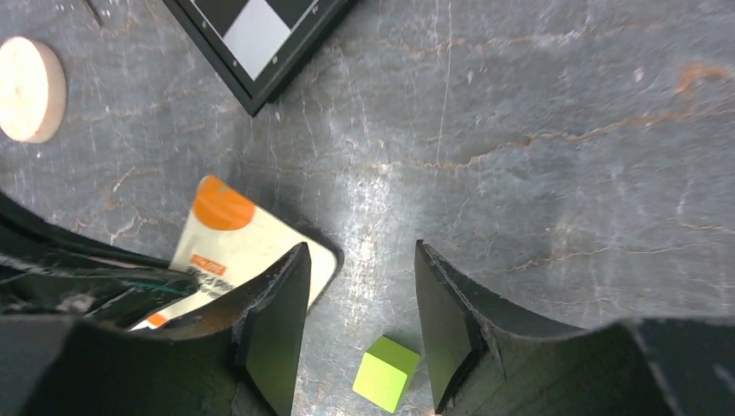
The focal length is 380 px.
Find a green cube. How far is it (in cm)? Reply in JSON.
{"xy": [386, 373], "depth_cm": 19.2}
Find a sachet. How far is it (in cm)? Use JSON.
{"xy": [226, 236], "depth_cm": 22.5}
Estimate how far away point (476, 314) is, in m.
0.078
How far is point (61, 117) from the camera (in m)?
0.325
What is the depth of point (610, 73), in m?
0.167
